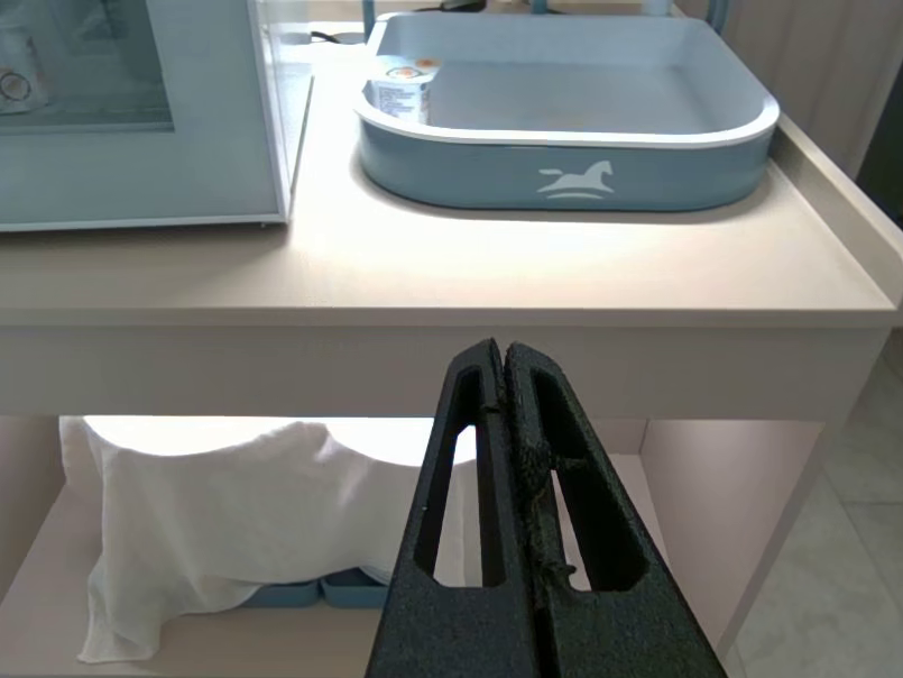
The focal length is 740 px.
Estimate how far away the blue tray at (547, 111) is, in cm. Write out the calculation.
Actual span ≈ 32.5 cm
Endpoints: (356, 111), (779, 111)
Apparent span = 779 − 356 = 423 px
Distance from the camera = focal length × actual span / apparent span = 740 × 32.5 / 423 = 56.9 cm
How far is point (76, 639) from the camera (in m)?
0.838
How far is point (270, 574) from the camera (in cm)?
80.8
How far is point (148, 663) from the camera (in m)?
0.814
